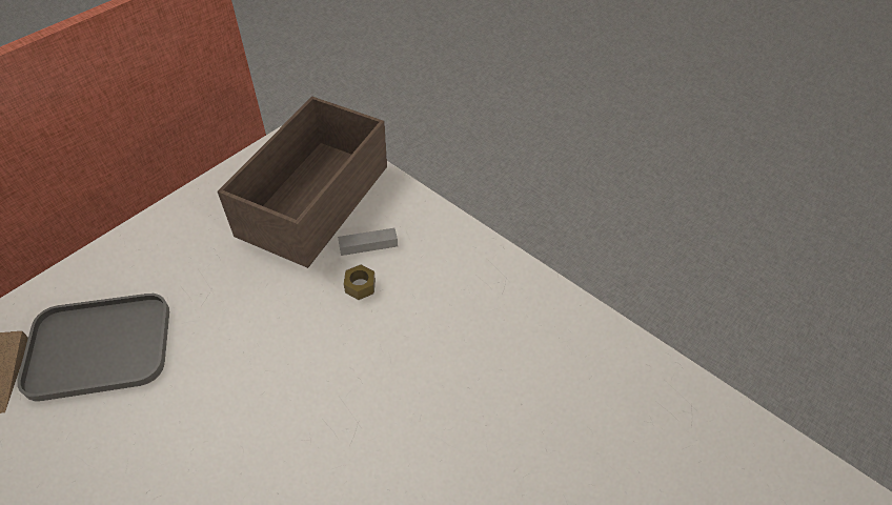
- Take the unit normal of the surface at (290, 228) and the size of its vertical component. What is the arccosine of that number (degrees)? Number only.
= 90
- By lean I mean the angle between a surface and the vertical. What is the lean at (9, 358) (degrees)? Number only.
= 79
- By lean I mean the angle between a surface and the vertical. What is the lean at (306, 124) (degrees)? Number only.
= 0
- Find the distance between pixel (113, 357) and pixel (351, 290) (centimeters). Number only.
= 29.6
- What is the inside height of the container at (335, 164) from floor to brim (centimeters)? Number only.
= 8.6
